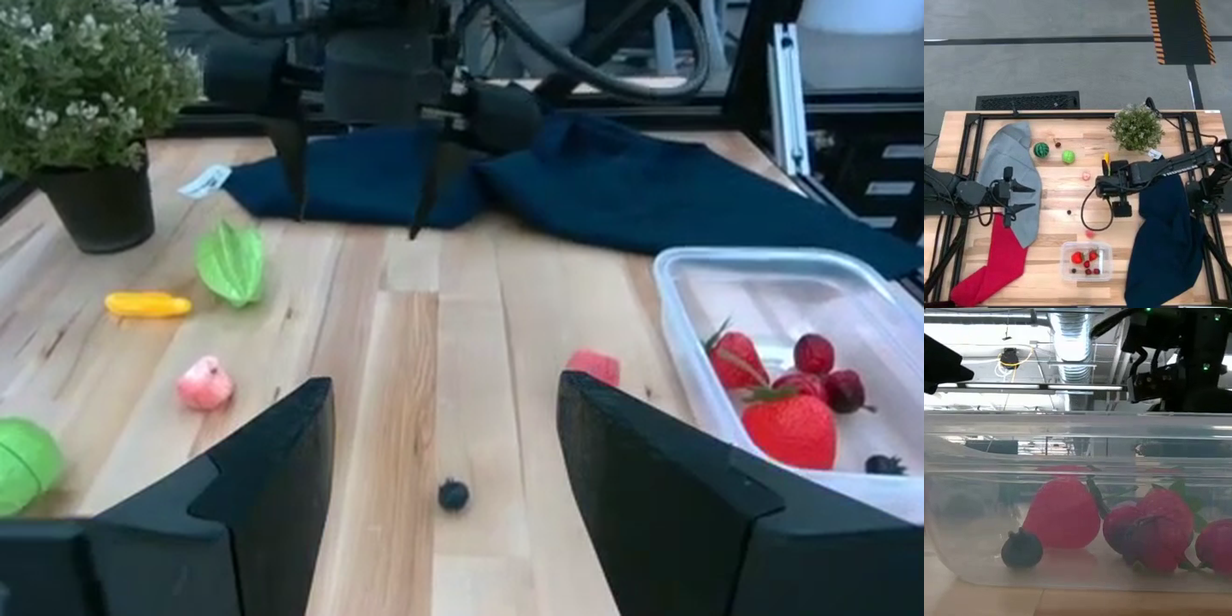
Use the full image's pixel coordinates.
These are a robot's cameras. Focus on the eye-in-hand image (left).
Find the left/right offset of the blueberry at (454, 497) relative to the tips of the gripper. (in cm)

right by 2.2

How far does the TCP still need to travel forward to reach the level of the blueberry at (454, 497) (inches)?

5.6

